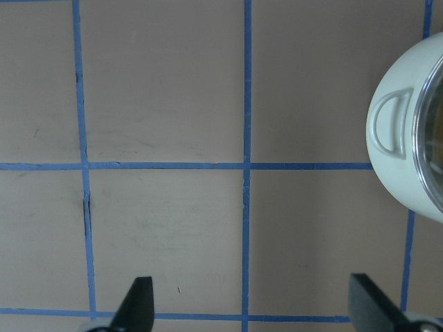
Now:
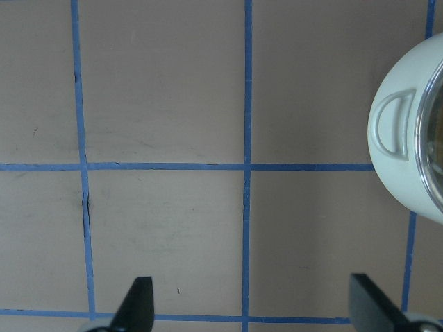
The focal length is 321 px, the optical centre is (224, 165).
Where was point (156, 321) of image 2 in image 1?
[157, 320]
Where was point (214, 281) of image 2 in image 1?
[214, 279]
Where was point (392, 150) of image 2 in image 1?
[390, 148]
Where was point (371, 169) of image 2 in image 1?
[370, 168]
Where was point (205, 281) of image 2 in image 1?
[205, 280]
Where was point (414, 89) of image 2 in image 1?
[411, 88]
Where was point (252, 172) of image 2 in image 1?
[251, 171]
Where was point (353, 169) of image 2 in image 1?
[352, 168]
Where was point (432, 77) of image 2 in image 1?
[429, 77]
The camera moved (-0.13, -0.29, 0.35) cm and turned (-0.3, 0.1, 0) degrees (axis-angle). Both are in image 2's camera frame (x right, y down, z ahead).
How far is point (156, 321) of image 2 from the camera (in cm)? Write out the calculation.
Same point in image 1: (157, 320)
Lens distortion: small
Without the rotation = (157, 320) rotated by (0.3, -0.1, 0) degrees = (157, 318)
Shift in y = 318 − 321 = -3 px, too small to triangulate
Estimated depth ≈ 50.1 cm
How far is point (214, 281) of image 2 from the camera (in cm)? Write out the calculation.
Same point in image 1: (214, 279)
Lens distortion: small
Without the rotation = (214, 279) rotated by (0.3, -0.1, 0) degrees = (213, 277)
Shift in y = 277 − 281 = -4 px, too small to triangulate
Estimated depth ≈ 48.7 cm
